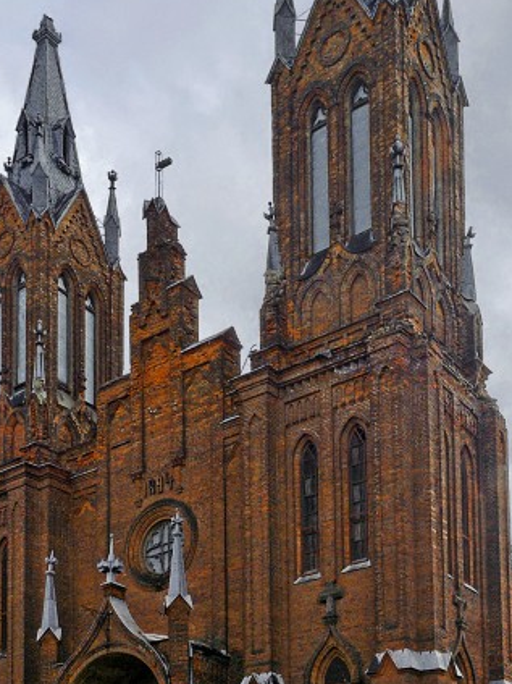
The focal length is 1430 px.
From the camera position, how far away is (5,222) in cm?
4941

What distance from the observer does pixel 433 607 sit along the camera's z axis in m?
33.9

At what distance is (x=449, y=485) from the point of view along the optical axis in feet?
120

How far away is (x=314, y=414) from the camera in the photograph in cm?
3767

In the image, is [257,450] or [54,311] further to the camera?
[54,311]

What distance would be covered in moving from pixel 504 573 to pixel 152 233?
14.8 meters

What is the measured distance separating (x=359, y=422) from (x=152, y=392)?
805 centimetres

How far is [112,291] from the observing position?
50549mm

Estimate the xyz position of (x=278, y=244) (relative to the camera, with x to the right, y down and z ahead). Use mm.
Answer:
(643, -2755, 40678)

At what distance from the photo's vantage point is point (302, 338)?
3905 cm

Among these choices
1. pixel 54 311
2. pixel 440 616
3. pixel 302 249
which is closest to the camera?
pixel 440 616

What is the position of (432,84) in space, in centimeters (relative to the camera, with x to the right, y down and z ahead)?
(520, -758, 4219)

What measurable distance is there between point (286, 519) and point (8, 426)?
12.6 metres

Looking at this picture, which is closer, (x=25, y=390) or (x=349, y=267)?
(x=349, y=267)

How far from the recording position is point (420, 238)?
39680 mm

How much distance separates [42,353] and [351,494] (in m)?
14.1

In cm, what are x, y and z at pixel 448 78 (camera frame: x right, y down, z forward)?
(586, -803, 4356)

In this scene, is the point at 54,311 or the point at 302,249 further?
the point at 54,311

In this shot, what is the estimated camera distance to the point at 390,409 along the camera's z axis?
35.6 metres

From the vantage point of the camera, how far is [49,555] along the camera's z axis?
1673 inches

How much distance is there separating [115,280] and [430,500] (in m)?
19.5

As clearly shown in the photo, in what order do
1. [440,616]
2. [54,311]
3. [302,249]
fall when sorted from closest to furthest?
[440,616], [302,249], [54,311]

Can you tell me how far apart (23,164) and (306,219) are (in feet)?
47.3
